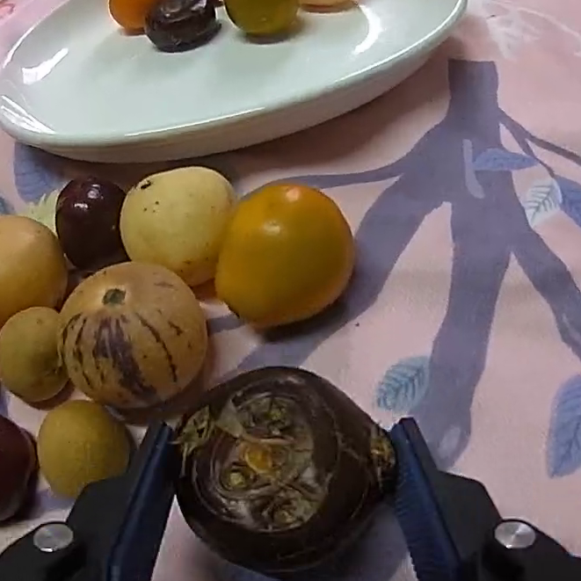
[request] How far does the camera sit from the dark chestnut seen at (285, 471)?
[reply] About 10.0 centimeters from the camera.
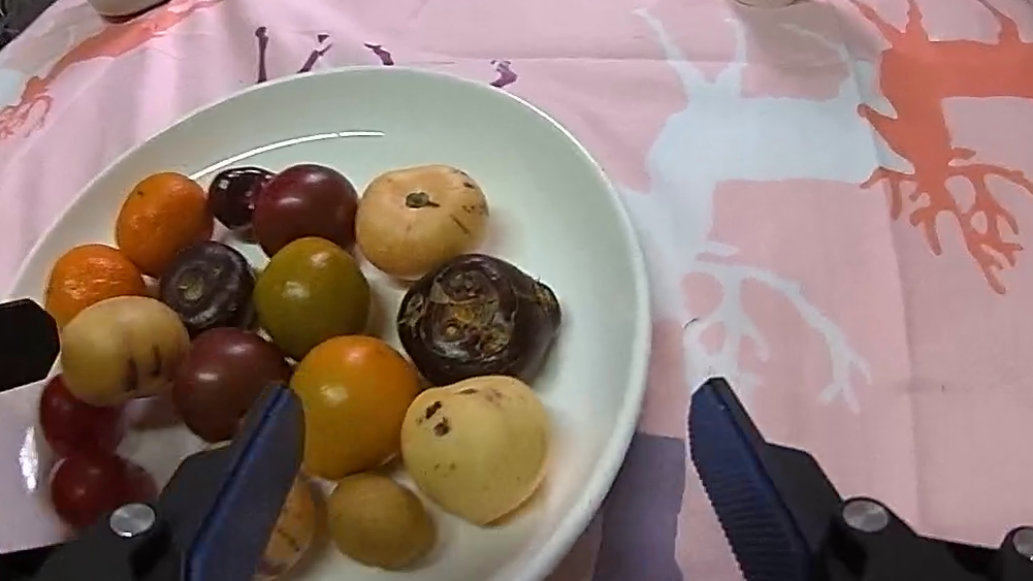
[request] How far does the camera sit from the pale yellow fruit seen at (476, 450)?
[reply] About 14.6 centimeters from the camera.
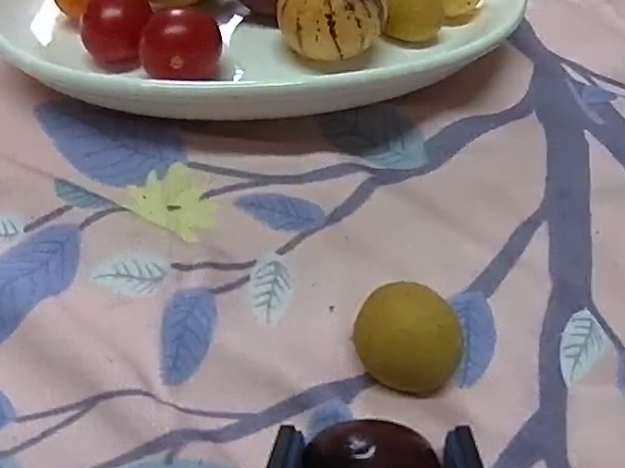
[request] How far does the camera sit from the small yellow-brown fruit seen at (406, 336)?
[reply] About 13.1 centimeters from the camera.
